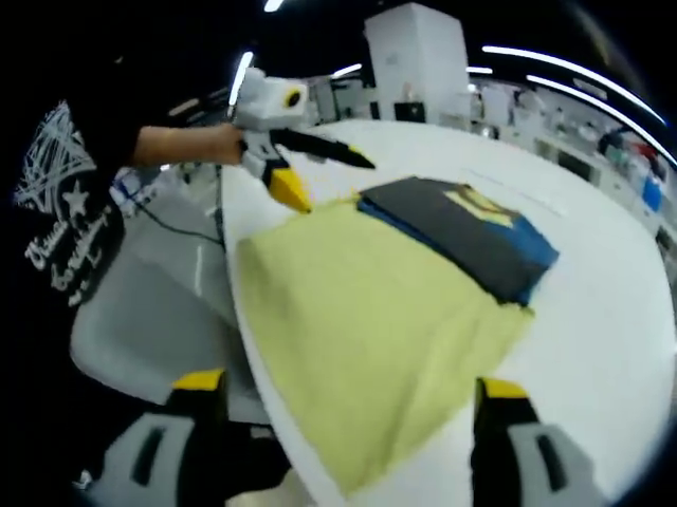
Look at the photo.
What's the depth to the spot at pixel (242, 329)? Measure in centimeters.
I'd estimate 22.5 cm.

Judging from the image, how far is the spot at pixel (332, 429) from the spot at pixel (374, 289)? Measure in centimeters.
It's about 14.6 cm.

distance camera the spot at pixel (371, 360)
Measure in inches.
About 7.1 in.

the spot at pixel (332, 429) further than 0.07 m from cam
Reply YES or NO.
YES

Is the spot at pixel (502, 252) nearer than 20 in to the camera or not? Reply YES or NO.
YES

